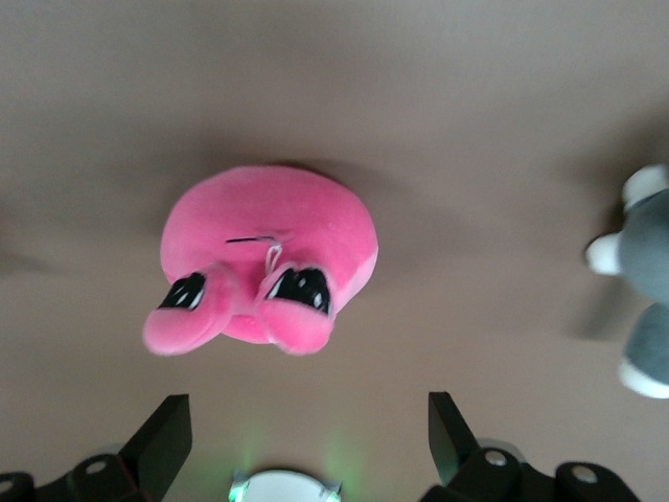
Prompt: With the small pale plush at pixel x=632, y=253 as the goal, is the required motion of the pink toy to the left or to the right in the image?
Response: right

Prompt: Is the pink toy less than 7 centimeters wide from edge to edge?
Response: No.

